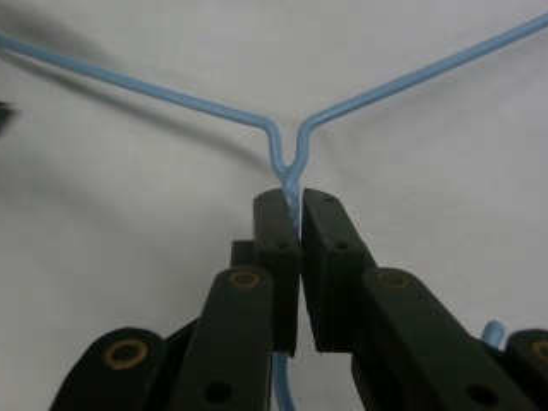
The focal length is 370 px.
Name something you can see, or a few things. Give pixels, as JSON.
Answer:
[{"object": "wire", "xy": [153, 91]}]

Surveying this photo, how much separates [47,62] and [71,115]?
28 mm

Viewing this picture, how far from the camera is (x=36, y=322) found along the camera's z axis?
0.15 m

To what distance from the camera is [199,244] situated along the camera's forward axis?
0.15 m

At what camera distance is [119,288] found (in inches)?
5.90

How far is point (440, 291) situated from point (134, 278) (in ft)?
0.40

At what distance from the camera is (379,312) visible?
2.40 inches

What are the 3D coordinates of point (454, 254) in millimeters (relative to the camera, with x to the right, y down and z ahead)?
(69, 19, 145)

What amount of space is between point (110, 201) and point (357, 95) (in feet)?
0.36

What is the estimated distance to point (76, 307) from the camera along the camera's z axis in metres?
0.15

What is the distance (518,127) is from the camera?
5.84 inches

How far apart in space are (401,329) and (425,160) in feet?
0.36

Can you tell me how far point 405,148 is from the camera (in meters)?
0.15

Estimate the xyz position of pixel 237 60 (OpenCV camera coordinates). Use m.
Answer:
(-0.016, -0.061, 0.156)

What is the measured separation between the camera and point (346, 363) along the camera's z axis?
0.14m
